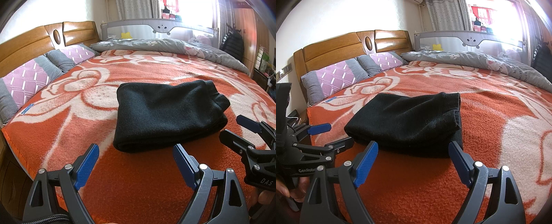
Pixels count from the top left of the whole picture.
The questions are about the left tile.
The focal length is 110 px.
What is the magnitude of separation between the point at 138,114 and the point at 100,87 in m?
0.282

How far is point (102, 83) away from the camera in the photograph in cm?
41.1

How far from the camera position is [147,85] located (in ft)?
0.745

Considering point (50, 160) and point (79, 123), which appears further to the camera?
point (79, 123)

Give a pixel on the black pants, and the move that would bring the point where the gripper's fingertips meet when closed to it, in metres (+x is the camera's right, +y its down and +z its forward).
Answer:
(165, 113), offset (0.051, -0.039, 0.046)

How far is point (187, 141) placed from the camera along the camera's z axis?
182 millimetres

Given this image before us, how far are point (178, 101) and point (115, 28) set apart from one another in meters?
1.818

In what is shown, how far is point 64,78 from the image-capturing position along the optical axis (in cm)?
55.3

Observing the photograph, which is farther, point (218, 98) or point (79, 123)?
point (79, 123)

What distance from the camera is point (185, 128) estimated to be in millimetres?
149

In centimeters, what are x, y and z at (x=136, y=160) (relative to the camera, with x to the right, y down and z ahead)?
(0.2, 7.3, 16.3)

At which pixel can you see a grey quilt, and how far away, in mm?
(163,45), 813 mm

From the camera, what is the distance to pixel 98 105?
29.6 centimetres

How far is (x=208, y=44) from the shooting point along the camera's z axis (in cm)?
110.3

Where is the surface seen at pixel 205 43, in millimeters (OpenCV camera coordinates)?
(1122, -1156, 1118)

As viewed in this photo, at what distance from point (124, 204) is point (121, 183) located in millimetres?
34

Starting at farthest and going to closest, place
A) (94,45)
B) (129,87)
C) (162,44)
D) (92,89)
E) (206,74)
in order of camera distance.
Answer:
(94,45)
(162,44)
(206,74)
(92,89)
(129,87)

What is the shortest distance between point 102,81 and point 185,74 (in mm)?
385

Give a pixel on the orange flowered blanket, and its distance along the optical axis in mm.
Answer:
(121, 180), 137 mm

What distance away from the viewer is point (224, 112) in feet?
0.778
